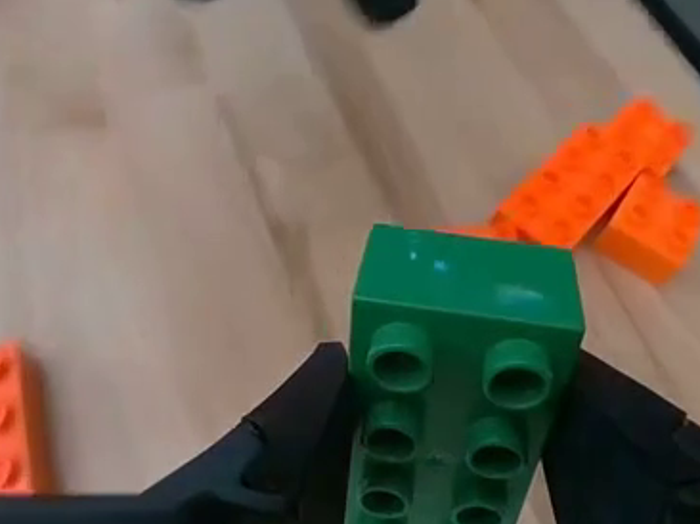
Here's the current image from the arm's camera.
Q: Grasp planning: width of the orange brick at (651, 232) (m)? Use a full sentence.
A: The true width of the orange brick at (651, 232) is 0.033 m.
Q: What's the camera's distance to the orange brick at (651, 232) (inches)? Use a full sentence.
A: The camera is separated from the orange brick at (651, 232) by 9.4 in.
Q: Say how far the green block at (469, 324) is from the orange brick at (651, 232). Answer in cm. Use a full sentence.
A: Measured in 3D, the distance from the green block at (469, 324) to the orange brick at (651, 232) is 18.2 cm.
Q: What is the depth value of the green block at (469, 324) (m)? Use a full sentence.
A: The camera sees the green block at (469, 324) at a depth of 0.084 m.
